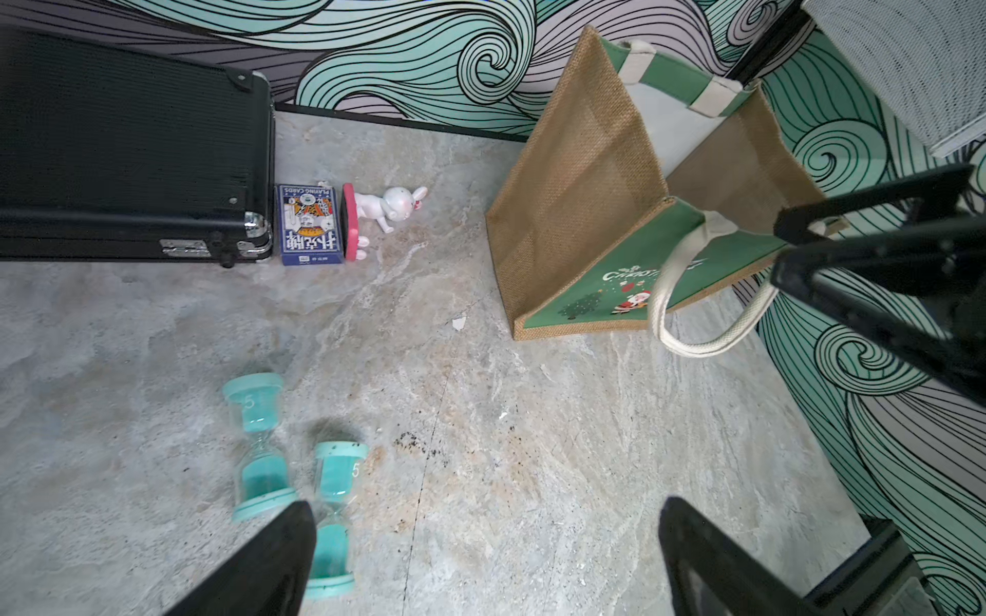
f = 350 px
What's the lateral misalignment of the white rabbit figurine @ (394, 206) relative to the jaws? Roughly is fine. left 4 inches
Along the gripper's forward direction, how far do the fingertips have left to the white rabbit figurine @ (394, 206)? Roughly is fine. 14 inches
